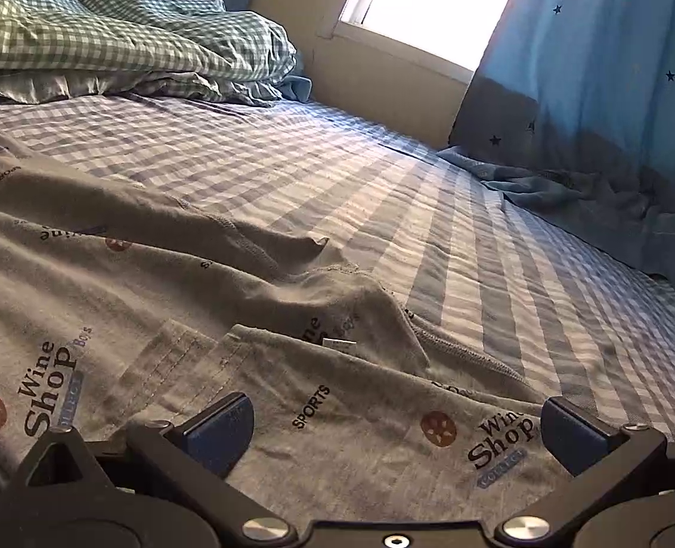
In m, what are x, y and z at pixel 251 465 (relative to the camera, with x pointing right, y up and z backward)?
(-0.030, -0.063, -0.137)

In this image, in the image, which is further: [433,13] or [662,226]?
[433,13]

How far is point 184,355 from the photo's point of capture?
0.176 m

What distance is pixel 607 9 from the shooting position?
3.365 ft

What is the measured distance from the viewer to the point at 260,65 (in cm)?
88.0

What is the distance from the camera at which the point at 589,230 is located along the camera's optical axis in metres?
0.962

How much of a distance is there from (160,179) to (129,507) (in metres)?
0.355

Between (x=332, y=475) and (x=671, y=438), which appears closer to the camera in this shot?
(x=332, y=475)

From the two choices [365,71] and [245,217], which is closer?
[245,217]

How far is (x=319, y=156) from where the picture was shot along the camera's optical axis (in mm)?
644

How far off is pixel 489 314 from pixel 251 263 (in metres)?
0.203

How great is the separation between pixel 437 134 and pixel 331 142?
639 mm

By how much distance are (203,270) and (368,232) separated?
22.8 cm

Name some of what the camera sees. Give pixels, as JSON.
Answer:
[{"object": "blue checked bed sheet", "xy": [452, 217]}]

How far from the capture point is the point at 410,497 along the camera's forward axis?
0.143 m

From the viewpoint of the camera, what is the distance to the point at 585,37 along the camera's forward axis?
3.520 ft

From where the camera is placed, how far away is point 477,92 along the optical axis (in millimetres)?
1208

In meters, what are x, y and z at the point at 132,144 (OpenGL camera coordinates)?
(-0.226, 0.141, -0.436)
